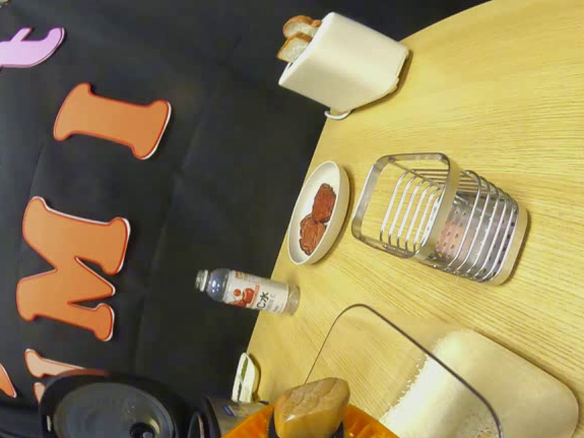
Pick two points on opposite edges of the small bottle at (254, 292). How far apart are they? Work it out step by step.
Actual size ≈ 18.0 cm
Edges: (196, 280), (298, 301)
Size in the image = √((298 − 196)² + (301 − 280)²) = 104 px
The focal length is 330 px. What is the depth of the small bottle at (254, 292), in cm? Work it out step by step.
Distance = focal length × actual size ÷ size in the image = 330 × 18.0 ÷ 104 = 57.1 cm
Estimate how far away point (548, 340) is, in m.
0.16
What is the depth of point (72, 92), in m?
0.53
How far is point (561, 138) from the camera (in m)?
0.17
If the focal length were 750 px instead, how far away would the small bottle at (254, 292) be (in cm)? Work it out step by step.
Distance = focal length × actual size ÷ size in the image = 750 × 18.0 ÷ 104 = 129.8 cm
